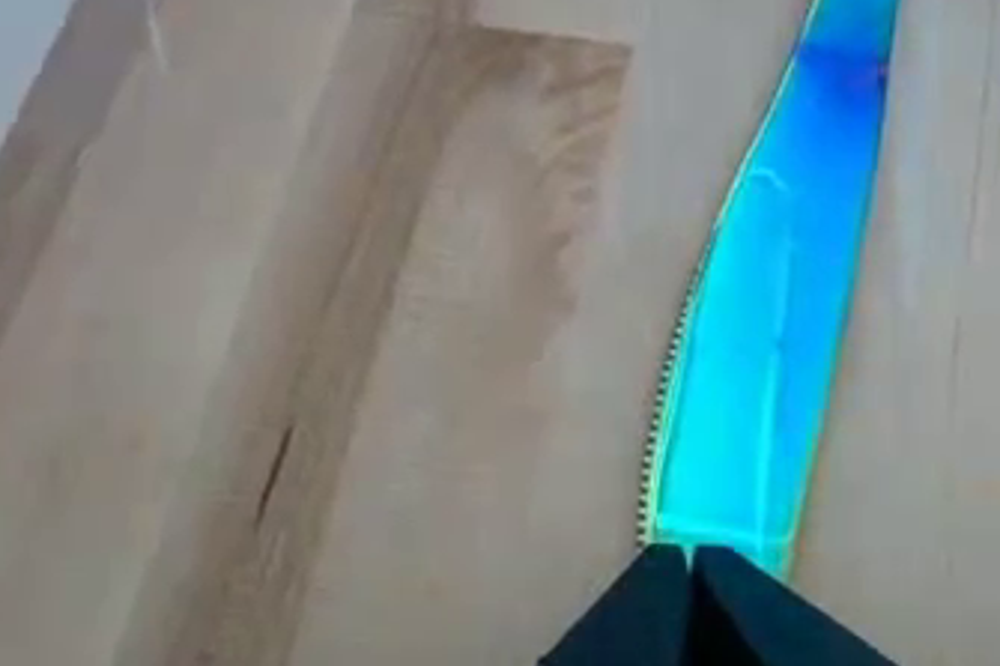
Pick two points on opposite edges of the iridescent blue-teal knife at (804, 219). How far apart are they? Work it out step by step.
Real size ≈ 1.7 cm
Edges: (725, 201), (865, 234)
Apparent size = sqrt((865 - 725)^2 + (234 - 201)^2) = 144 px
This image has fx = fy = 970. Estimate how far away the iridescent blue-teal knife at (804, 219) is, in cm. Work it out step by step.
Distance from the camera = focal length * real size / apparent size = 970 * 1.7 / 144 = 11.5 cm
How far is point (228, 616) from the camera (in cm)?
10.5
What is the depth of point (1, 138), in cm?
12.4
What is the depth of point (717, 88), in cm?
12.3
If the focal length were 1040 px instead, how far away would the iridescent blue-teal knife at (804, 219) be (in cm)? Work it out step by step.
Distance from the camera = focal length * real size / apparent size = 1040 * 1.7 / 144 = 12.3 cm
